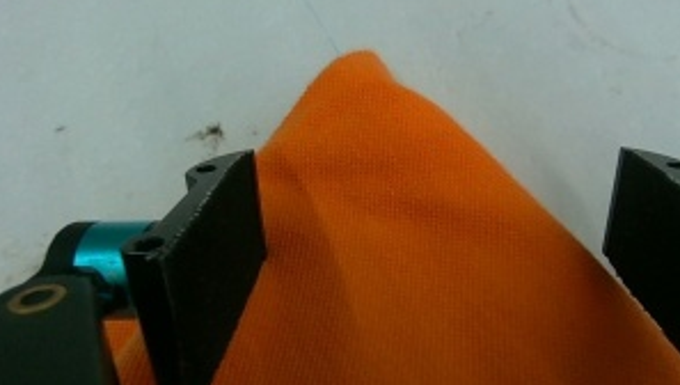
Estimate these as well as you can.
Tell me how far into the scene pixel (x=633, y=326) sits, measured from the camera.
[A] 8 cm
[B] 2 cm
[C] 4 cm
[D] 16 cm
A
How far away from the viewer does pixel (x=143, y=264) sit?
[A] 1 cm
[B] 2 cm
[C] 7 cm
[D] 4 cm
C
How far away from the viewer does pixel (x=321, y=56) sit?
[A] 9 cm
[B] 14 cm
B
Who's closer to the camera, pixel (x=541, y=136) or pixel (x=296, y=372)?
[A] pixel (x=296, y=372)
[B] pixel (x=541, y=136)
A
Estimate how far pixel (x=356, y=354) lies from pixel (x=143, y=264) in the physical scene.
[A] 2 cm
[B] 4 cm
B
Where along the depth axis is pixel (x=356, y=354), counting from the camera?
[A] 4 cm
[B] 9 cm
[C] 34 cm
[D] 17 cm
B
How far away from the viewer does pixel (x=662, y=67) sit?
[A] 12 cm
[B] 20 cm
A
